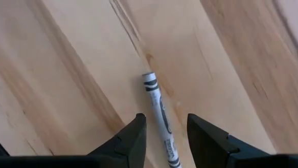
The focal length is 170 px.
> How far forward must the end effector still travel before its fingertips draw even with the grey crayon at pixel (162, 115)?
About 8 millimetres
